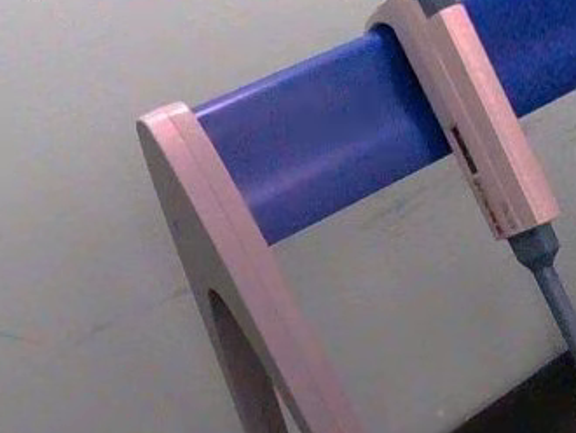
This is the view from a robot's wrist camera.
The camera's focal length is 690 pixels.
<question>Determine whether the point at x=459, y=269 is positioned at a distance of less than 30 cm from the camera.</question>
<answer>no</answer>
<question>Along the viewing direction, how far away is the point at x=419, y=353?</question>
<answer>45.3 cm</answer>
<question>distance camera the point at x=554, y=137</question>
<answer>47.6 cm</answer>
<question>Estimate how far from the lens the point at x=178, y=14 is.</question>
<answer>36.7 cm</answer>
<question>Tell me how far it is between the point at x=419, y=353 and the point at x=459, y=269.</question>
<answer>6.1 cm</answer>
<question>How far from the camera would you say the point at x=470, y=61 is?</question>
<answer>21.3 cm</answer>
